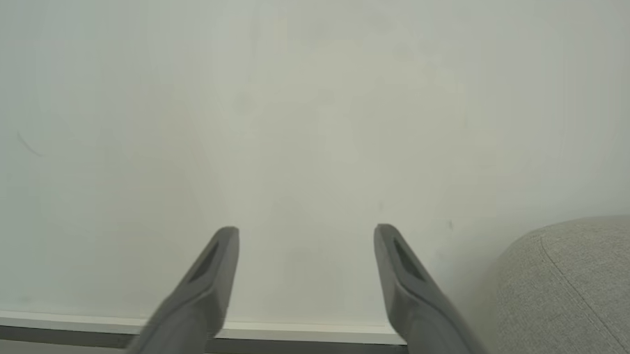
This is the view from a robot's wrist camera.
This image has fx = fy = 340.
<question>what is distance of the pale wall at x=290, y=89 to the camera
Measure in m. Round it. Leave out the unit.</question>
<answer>0.38</answer>
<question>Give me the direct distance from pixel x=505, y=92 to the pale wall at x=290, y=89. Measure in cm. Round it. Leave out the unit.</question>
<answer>22</answer>
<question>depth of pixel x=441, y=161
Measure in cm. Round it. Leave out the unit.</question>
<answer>39</answer>
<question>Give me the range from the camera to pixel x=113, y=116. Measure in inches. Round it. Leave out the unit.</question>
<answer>16</answer>
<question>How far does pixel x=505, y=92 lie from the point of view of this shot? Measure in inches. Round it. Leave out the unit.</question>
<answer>14</answer>
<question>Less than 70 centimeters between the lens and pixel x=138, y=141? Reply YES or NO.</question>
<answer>YES</answer>
